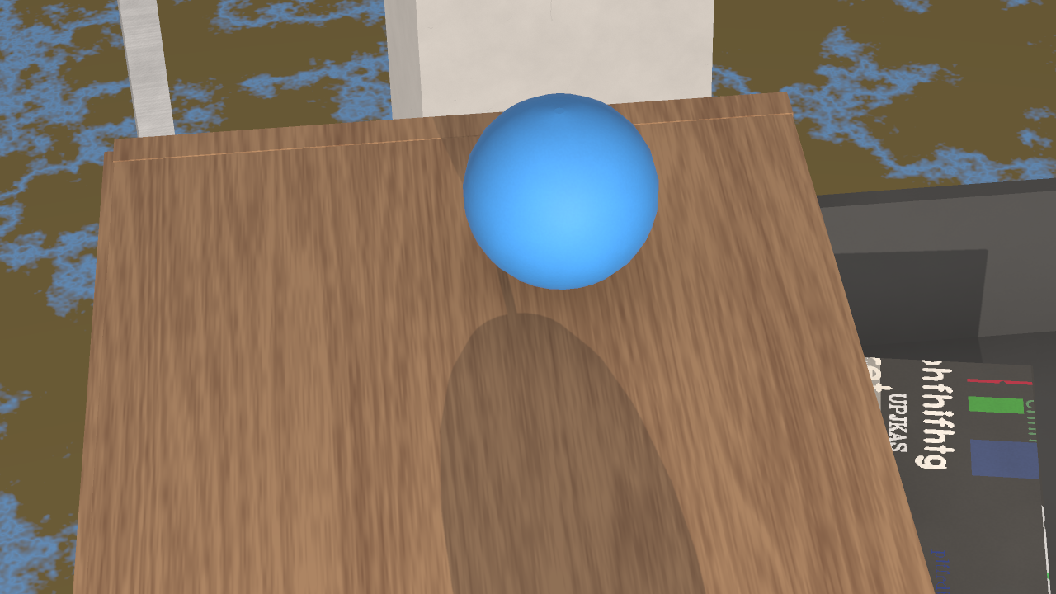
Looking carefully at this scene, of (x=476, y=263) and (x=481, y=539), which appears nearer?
(x=481, y=539)

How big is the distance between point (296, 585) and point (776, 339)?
0.189 m

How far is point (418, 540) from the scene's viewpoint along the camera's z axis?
2.527 feet

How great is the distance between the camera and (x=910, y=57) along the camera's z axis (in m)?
2.893

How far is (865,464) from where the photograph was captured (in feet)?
2.598

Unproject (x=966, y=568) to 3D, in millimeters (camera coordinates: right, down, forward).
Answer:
(139, 86, 795)

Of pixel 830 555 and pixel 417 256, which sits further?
pixel 417 256

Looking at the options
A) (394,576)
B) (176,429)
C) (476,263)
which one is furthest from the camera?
(476,263)

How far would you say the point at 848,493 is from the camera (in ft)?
2.565

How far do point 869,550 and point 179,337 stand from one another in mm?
246

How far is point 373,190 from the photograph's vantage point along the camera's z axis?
0.910 m

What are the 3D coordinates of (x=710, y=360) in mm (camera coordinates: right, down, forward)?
(61, 21, 833)

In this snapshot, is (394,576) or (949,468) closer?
(394,576)

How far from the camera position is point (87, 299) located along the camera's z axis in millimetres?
2584

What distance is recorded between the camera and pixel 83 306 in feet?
8.446

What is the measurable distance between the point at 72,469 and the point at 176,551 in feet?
5.415

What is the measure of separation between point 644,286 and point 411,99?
143.2 cm

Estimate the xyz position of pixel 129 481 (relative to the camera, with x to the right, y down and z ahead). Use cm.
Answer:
(-12.6, 5.9, 79.4)

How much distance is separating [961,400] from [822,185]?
1.864 m

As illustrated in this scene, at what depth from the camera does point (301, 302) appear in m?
0.861

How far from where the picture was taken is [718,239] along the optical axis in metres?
0.883

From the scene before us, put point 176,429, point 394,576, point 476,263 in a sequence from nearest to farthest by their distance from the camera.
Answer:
point 394,576 → point 176,429 → point 476,263

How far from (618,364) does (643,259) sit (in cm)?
5.7
